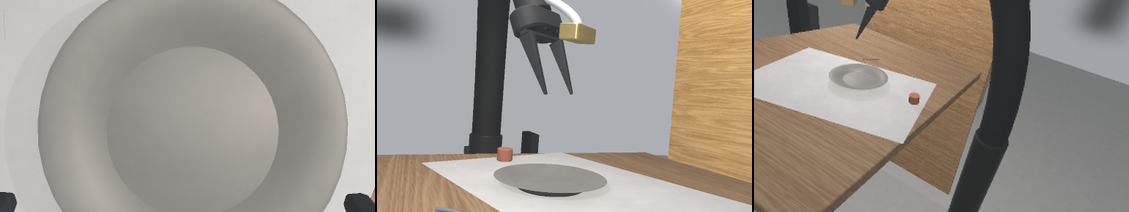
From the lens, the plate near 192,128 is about 0.22 m away.
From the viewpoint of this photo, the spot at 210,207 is 0.22 m away.
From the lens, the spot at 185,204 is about 0.22 m away.
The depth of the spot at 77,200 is 0.21 m.
